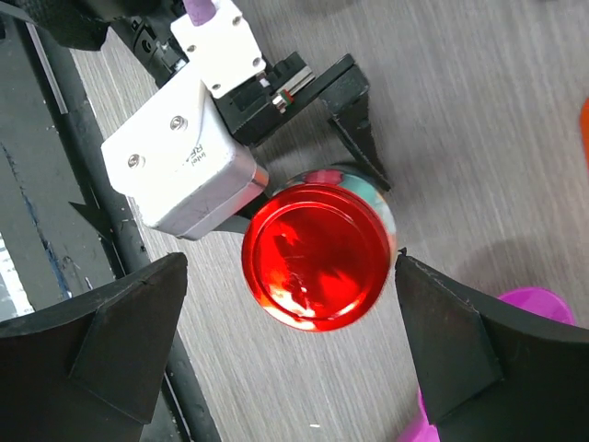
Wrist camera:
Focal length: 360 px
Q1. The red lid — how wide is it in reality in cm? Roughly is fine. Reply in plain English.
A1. Approximately 6 cm.

